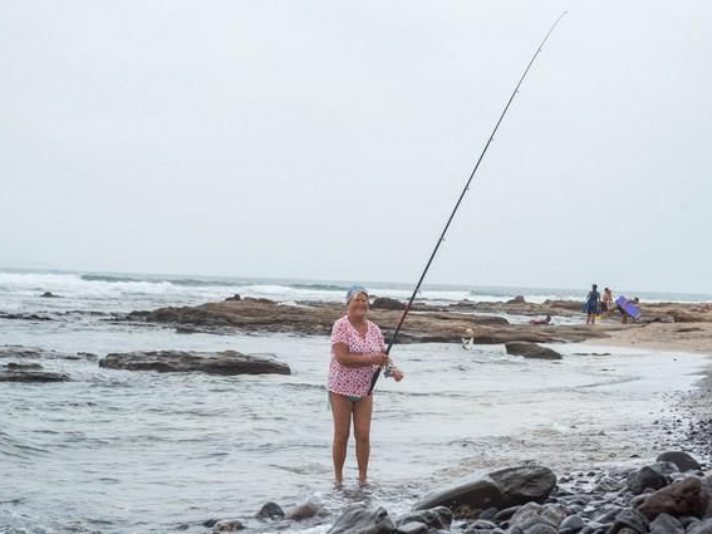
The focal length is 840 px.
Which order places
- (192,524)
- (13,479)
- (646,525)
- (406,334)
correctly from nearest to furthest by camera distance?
(646,525)
(192,524)
(13,479)
(406,334)

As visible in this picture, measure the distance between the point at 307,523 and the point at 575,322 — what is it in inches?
1439

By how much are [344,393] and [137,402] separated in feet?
17.9

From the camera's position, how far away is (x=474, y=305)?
55906mm

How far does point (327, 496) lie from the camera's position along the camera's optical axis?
6.65 meters

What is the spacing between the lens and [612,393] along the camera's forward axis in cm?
1355

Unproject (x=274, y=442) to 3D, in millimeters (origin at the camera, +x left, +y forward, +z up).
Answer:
(880, 9047, -1896)

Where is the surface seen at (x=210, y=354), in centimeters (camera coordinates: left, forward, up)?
(283, 1628, -171)

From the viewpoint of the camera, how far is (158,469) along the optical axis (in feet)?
24.9

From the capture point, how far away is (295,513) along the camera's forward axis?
5.95 m

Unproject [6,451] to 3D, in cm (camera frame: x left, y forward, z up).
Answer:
(339, 815, -179)

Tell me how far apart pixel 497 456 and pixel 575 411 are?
146 inches

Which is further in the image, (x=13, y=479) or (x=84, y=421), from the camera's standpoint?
(x=84, y=421)

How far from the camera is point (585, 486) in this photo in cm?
647

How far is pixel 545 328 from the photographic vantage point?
30.3 m

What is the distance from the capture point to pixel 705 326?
28844 mm

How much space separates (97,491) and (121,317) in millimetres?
25772

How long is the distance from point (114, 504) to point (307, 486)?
158cm

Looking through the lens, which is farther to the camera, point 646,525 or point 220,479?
point 220,479

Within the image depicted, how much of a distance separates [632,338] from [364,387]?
70.7 feet

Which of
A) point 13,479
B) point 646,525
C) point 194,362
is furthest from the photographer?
point 194,362

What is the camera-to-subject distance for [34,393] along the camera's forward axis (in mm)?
11945

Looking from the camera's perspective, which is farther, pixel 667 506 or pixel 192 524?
pixel 192 524
